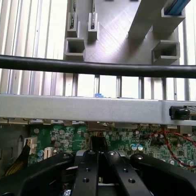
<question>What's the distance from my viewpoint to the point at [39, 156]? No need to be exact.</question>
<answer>24 centimeters.</answer>
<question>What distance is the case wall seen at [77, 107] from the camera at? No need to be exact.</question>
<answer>11 centimeters.</answer>
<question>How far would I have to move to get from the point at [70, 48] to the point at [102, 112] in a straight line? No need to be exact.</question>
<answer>19 centimeters.</answer>
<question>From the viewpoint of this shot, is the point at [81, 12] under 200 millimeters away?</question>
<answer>No.</answer>
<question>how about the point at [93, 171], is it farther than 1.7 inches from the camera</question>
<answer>Yes.</answer>
